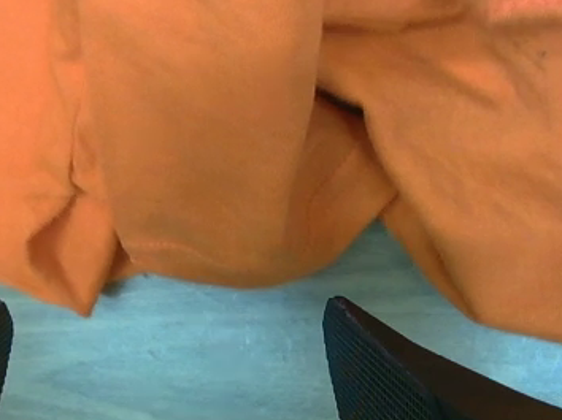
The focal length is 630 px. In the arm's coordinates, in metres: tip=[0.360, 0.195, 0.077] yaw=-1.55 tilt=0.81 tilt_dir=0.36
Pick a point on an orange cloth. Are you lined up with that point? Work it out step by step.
Orange cloth: at (23, 68)
Where the gripper would land if it went straight down: (230, 269)
Offset right in the image: about -0.073 m
Offset up in the image: about 0.069 m
Image right, in the arm's axes = (cos(yaw), sin(yaw)) = (cos(-1.55), sin(-1.55)) = (0.021, -1.000)
Image up, in the arm's axes = (-sin(yaw), cos(yaw)) = (1.000, 0.021)
Move = offset right * image right + offset up * image up = -0.073 * (0.021, -1.000) + 0.069 * (1.000, 0.021) = (0.067, 0.074) m
New position = tip + move = (0.360, 0.195) + (0.067, 0.074) = (0.427, 0.269) m
Length of the move = sqrt(0.067^2 + 0.074^2) = 0.100 m
Lined up (within 0.02 m)? 0.100 >= 0.02, so no
